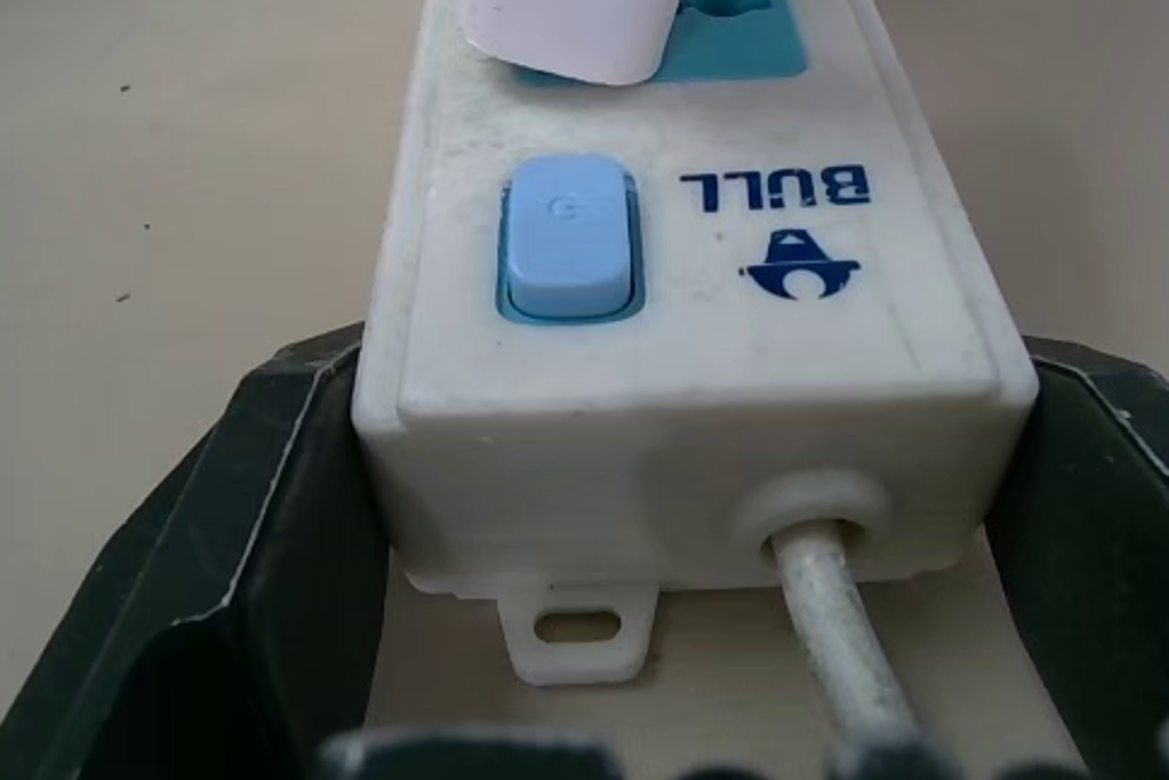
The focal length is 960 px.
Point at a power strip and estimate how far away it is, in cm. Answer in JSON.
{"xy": [691, 317], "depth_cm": 7.8}
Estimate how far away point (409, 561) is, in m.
0.083
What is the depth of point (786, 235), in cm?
8.3
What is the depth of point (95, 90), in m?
0.156
